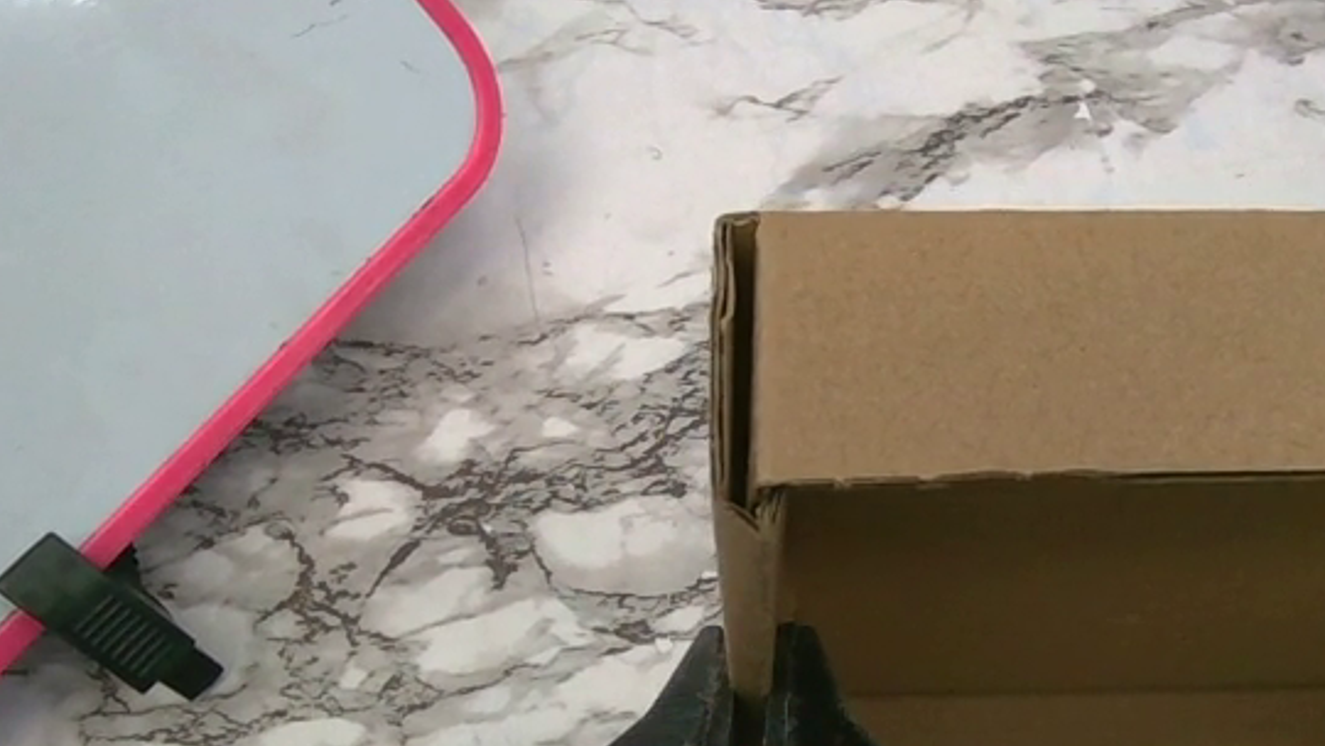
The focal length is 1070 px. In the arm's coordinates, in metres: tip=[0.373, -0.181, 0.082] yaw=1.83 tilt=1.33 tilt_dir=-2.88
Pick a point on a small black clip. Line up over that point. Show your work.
Small black clip: pixel (89, 602)
Going straight down, the gripper lands at: (760, 649)
Offset right in the picture ≈ -0.121 m
Offset up in the picture ≈ 0.021 m
Picture right, in the arm's axes = (cos(yaw), sin(yaw)) = (cos(1.83), sin(1.83)) = (-0.256, 0.967)
Picture up, in the arm's axes = (-sin(yaw), cos(yaw)) = (-0.967, -0.256)
Move = offset right × picture right + offset up × picture up = -0.121 × (-0.256, 0.967) + 0.021 × (-0.967, -0.256) = (0.011, -0.122) m
New position = tip + move = (0.373, -0.181) + (0.011, -0.122) = (0.384, -0.303) m
Length of the move = √(0.011² + (-0.122)²) = 0.122 m
Already lined up (within 0.02 m)? 0.122 ≥ 0.02, so no
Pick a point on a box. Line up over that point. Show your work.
Box: pixel (1289, 526)
Going straight down, the gripper lands at: (760, 649)
Offset right in the picture ≈ 0.073 m
Offset up in the picture ≈ 0.013 m
Picture right, in the arm's axes = (cos(yaw), sin(yaw)) = (cos(1.83), sin(1.83)) = (-0.256, 0.967)
Picture up, in the arm's axes = (-sin(yaw), cos(yaw)) = (-0.967, -0.256)
Move = offset right × picture right + offset up × picture up = 0.073 × (-0.256, 0.967) + 0.013 × (-0.967, -0.256) = (-0.031, 0.067) m
New position = tip + move = (0.373, -0.181) + (-0.031, 0.067) = (0.342, -0.114) m
Length of the move = √((-0.031)² + 0.067²) = 0.074 m
Already lined up (within 0.02 m)? 0.074 ≥ 0.02, so no
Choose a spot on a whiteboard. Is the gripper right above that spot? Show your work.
Whiteboard: pixel (133, 121)
Going straight down, the gripper lands at: (760, 649)
Offset right in the picture ≈ -0.115 m
Offset up in the picture ≈ 0.100 m
Picture right, in the arm's axes = (cos(yaw), sin(yaw)) = (cos(1.83), sin(1.83)) = (-0.256, 0.967)
Picture up, in the arm's axes = (-sin(yaw), cos(yaw)) = (-0.967, -0.256)
Move = offset right × picture right + offset up × picture up = -0.115 × (-0.256, 0.967) + 0.100 × (-0.967, -0.256) = (-0.067, -0.137) m
New position = tip + move = (0.373, -0.181) + (-0.067, -0.137) = (0.306, -0.318) m
Length of the move = √((-0.067)² + (-0.137)²) = 0.153 m
Lined up (within 0.02 m)? 0.153 ≥ 0.02, so no
